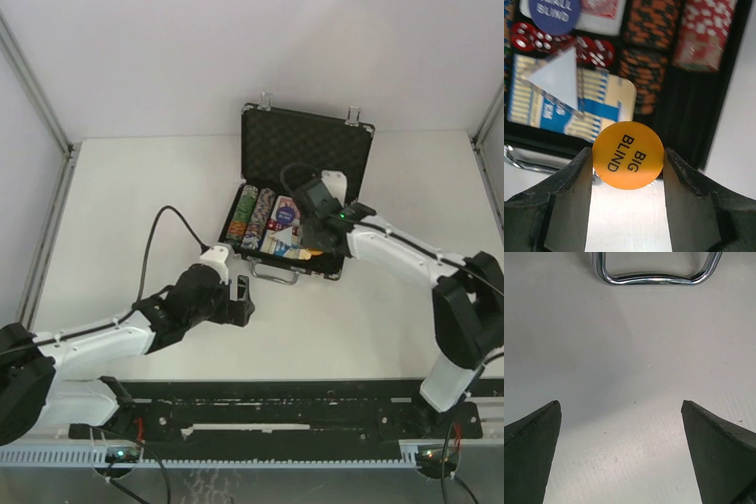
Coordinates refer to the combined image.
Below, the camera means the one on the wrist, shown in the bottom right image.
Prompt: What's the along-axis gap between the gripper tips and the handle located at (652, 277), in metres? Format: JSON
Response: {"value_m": 0.120}

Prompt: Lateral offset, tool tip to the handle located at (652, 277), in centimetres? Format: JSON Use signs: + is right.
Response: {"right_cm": 2.8}

